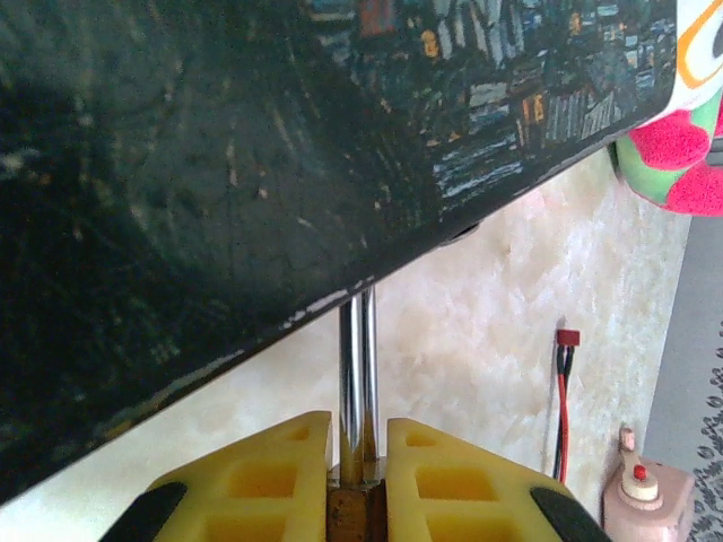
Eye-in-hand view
Query: Camera-wise, the point at (203, 501) or the point at (684, 337), which is closer? Reply in plain English.
Result: Between the point at (203, 501) and the point at (684, 337), the one that comes first in depth is the point at (203, 501).
Query: Roughly how far is the point at (473, 19) from the point at (203, 501) in the actual scene (m)? Reply in plain English.
Result: The point at (203, 501) lies at a distance from the point at (473, 19) of about 0.086 metres.
Query: Give me the direct distance from the point at (154, 459) to the point at (436, 303). (Unit: m) Reply in plain English.
Result: The distance separating the point at (154, 459) and the point at (436, 303) is roughly 0.132 metres.
Query: depth from camera for the point at (436, 303)
(Unit: m) Reply in plain English.
Result: The camera sees the point at (436, 303) at a depth of 0.207 metres.
Query: I need the actual distance from the point at (536, 430) to the point at (606, 297), not the on-screen one. (Unit: m) Reply in plain English.
Result: The point at (536, 430) and the point at (606, 297) are 0.136 metres apart.
Query: camera to the point at (154, 459) distance pls
(Unit: m) Reply in plain English.
Result: Judging by eye, the point at (154, 459) is 0.126 metres from the camera.
Query: Looking at this photo, is the point at (606, 297) or the point at (536, 430) farther from where the picture was taken? Reply in plain English.
Result: When the point at (606, 297) and the point at (536, 430) are compared by camera distance, the farther is the point at (606, 297).
